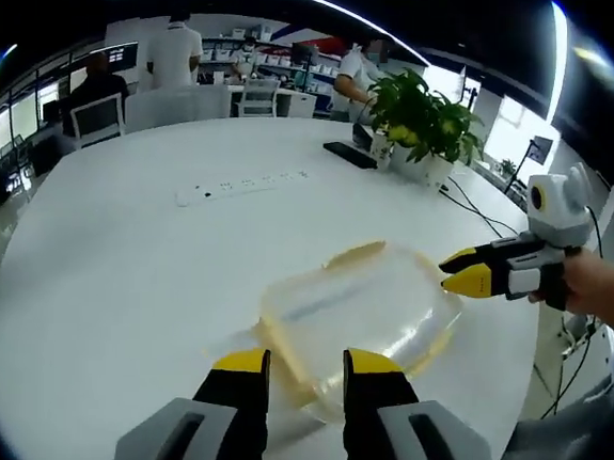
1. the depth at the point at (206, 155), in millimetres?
481 millimetres
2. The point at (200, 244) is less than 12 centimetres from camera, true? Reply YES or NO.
NO
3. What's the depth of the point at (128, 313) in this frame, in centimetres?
16.6 centimetres
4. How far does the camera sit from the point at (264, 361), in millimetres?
92 millimetres
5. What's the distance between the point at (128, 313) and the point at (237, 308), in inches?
4.8 inches
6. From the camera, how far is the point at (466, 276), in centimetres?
15.8 centimetres
